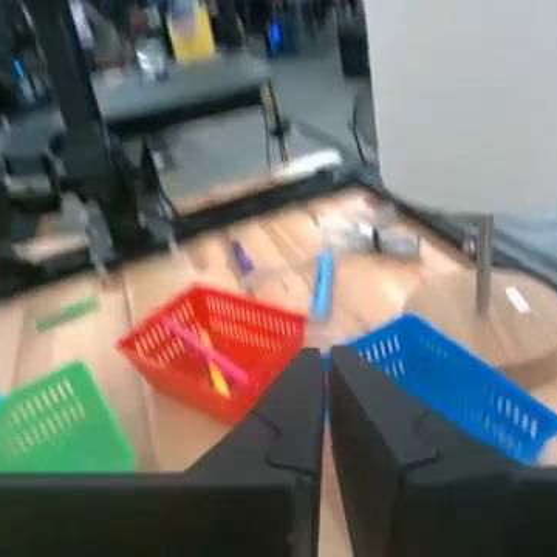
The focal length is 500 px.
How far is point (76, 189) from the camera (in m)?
0.661
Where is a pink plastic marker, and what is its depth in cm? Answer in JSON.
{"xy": [215, 358], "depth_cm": 46.6}
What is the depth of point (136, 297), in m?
0.644
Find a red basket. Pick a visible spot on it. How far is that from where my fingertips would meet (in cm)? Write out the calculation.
Where the fingertips would meet: pixel (326, 367), depth ≈ 10.9 cm
Red basket: pixel (254, 331), depth ≈ 49.9 cm
Ahead = object depth − fingertip depth = 49.9 − 10.9 = 39.0 cm
Right of the fingertips ≈ -3.4 cm
Down from the fingertips ≈ 3.1 cm
Total distance = √(ahead² + right² + down²) = √(39.0² + (-3.4)² + 3.1²) = 39.3 cm
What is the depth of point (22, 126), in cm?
48.2
